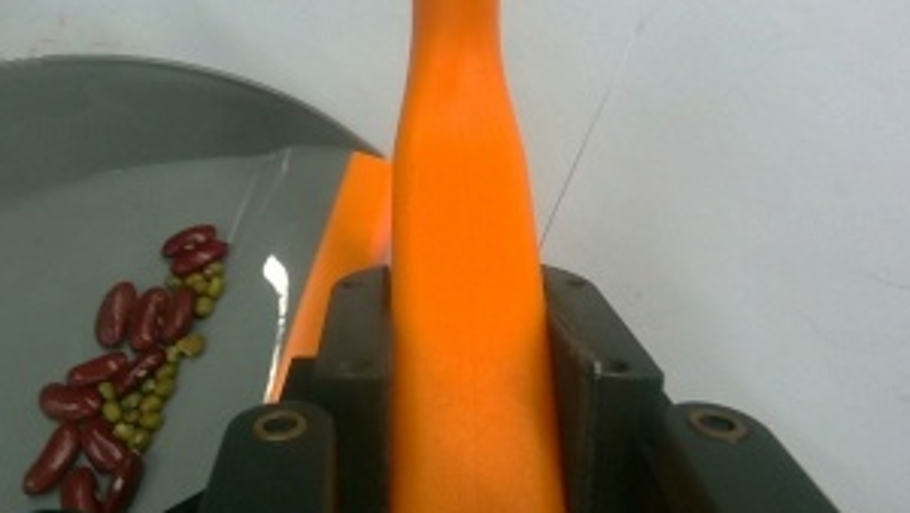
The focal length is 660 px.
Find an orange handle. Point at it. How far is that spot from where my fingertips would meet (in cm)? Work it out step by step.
Where the fingertips would meet: at (451, 323), depth ≈ 11.2 cm
Orange handle: at (477, 508), depth ≈ 7.8 cm
Ahead = object depth − fingertip depth = 7.8 − 11.2 = -3.4 cm
Right of the fingertips ≈ 0.0 cm
Down from the fingertips ≈ 2.0 cm
Straight-line distance = √(ahead² + right² + down²) = √((-3.4)² + 0.0² + 2.0²) = 3.9 cm
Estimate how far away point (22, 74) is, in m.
0.177
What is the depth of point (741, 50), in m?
0.212
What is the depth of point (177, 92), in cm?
19.1
